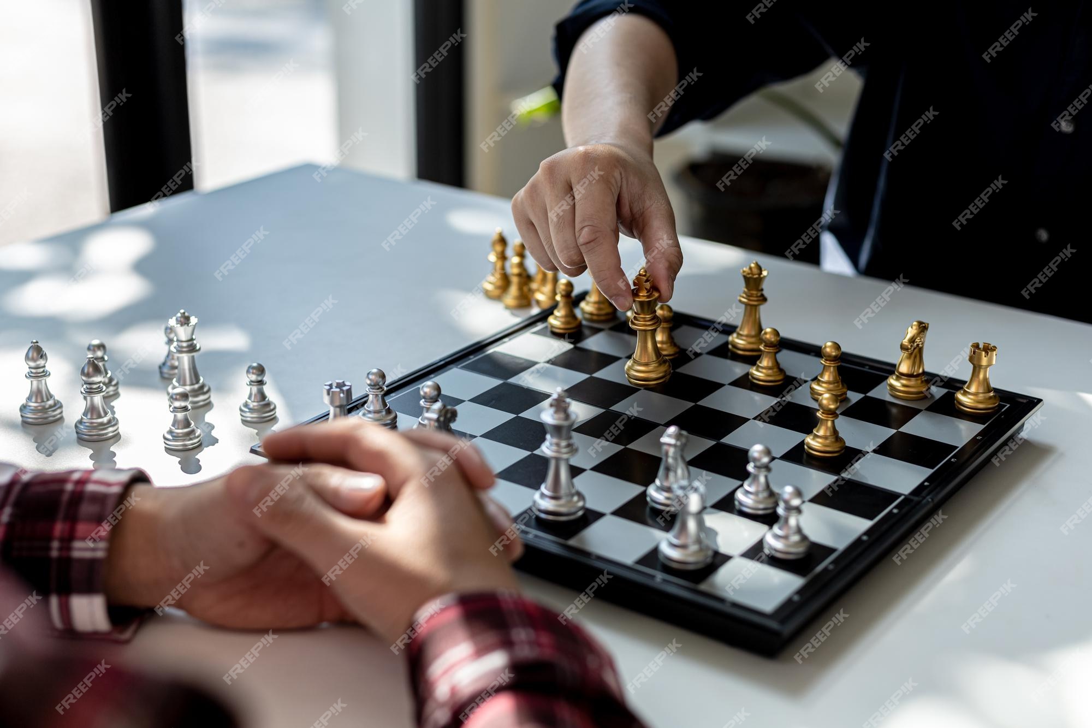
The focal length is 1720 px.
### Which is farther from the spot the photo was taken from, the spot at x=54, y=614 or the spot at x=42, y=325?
spot at x=42, y=325

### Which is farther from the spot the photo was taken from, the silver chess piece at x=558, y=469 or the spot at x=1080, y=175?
spot at x=1080, y=175

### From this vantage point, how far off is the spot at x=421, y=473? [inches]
29.9

